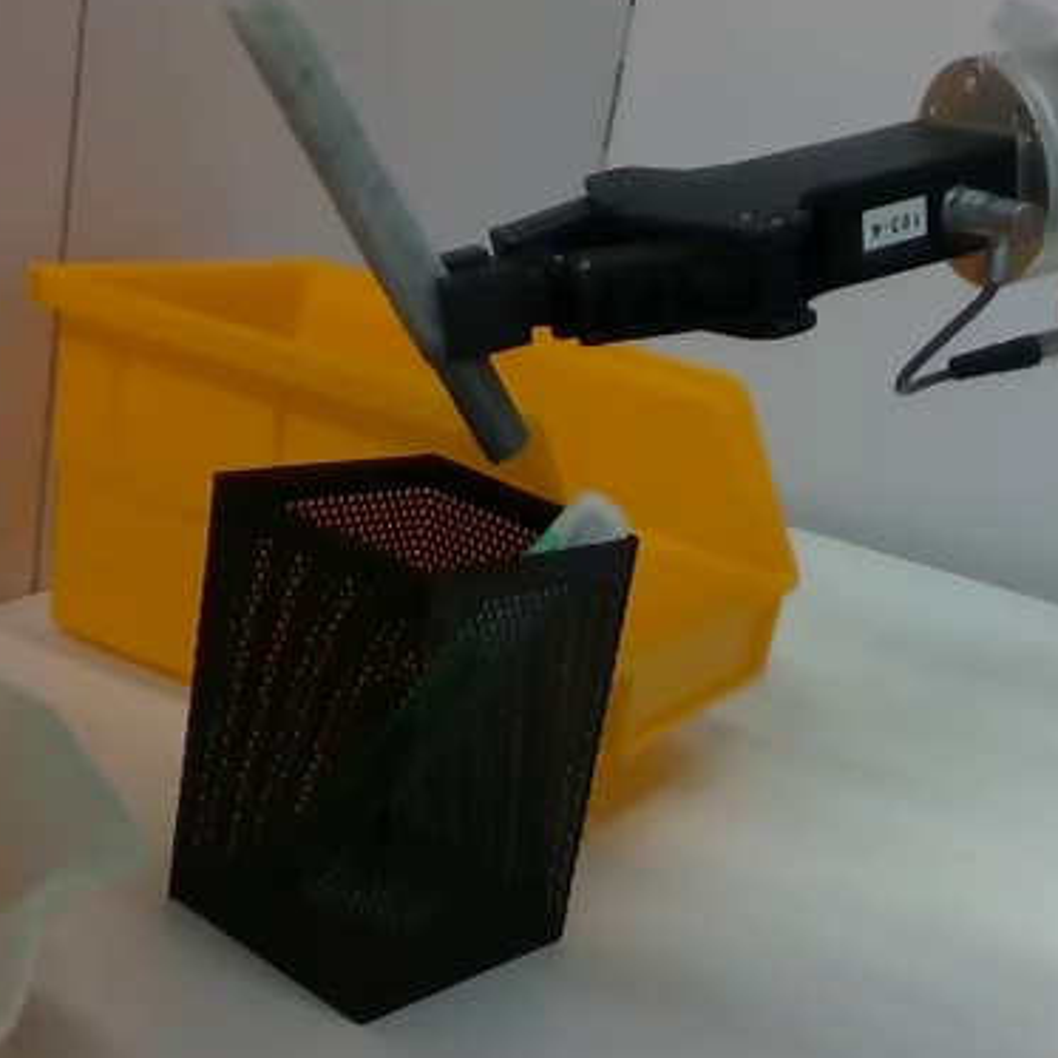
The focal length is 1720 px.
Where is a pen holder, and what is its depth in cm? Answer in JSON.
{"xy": [404, 673], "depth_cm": 36.2}
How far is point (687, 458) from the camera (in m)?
0.582
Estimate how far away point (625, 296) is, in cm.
40.1
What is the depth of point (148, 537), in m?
0.544
